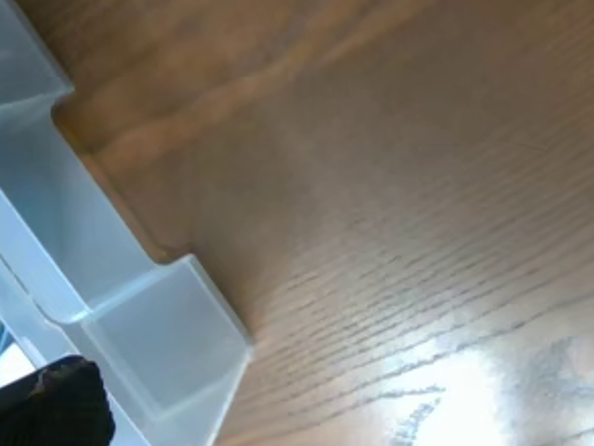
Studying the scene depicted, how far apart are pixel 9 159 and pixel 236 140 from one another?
0.100 metres

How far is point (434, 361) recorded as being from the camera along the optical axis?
1.131 ft

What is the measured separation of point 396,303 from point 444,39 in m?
0.136

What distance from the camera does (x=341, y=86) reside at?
0.317 meters

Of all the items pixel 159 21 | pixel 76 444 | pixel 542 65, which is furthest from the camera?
pixel 159 21

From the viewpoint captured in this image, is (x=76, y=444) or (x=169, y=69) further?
(x=169, y=69)

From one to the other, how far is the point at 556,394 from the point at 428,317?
0.079m

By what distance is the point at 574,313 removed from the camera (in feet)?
1.042

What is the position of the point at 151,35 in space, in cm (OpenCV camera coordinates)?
(-7.0, -9.3, 33.5)

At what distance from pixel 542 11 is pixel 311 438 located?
0.844 feet

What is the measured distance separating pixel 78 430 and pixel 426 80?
24.3cm

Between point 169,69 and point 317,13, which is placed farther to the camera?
point 169,69

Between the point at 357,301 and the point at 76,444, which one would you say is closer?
the point at 76,444

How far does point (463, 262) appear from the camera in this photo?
0.326 m

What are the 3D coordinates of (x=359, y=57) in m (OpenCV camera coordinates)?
(0.031, -0.079, 0.311)

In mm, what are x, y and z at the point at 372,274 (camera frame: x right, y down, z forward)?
(40, 26, 340)

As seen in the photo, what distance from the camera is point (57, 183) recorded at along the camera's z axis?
343mm

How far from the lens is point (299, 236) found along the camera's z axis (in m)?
0.344

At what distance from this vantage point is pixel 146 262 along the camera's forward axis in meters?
0.363

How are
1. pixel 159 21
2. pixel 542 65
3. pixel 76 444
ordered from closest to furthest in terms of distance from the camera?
pixel 76 444
pixel 542 65
pixel 159 21

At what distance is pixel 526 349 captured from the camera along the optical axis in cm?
33.0

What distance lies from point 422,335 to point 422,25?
0.158m

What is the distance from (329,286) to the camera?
1.142 ft
